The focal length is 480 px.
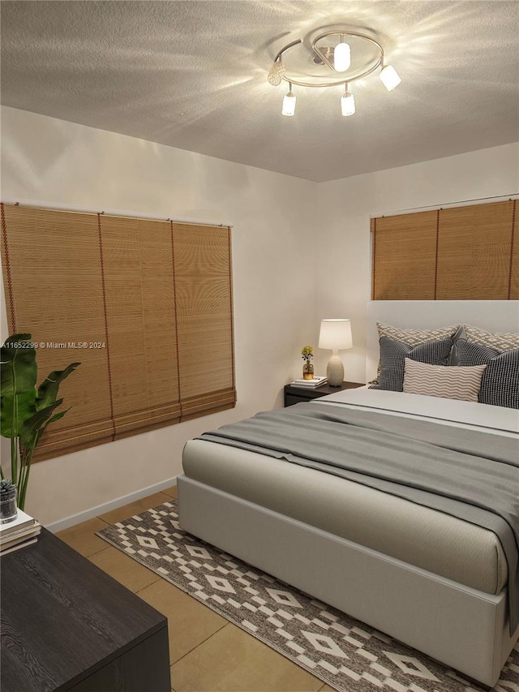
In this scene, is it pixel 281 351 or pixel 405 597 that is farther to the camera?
pixel 281 351

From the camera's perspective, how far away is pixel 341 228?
465 cm

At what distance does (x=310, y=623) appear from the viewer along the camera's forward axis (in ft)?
7.07

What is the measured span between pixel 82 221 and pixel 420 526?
2553 millimetres

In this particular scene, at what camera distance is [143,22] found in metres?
1.81

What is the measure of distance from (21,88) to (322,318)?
326cm

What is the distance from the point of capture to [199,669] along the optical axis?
1.95 m

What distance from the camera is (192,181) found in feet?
12.0

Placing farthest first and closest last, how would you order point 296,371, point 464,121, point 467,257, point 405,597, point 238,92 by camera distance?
point 296,371 → point 467,257 → point 464,121 → point 238,92 → point 405,597

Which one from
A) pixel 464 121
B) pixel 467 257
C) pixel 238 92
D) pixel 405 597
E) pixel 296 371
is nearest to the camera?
pixel 405 597

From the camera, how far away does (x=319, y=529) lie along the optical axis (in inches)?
87.7

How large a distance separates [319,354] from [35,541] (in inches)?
140

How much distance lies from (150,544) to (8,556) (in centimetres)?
122

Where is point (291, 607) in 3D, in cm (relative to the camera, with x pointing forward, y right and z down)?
(227, 15, 123)

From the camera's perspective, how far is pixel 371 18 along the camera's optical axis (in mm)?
1842

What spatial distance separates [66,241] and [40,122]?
675 millimetres

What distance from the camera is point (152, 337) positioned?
346 cm

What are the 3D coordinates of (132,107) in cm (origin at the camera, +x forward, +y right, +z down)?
(268, -70, -132)

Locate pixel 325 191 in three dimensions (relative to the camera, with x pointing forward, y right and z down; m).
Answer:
(4.72, 0.65, -1.51)

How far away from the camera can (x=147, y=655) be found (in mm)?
1387

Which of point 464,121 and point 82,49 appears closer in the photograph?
point 82,49

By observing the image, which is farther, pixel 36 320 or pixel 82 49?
pixel 36 320

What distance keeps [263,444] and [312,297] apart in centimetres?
251
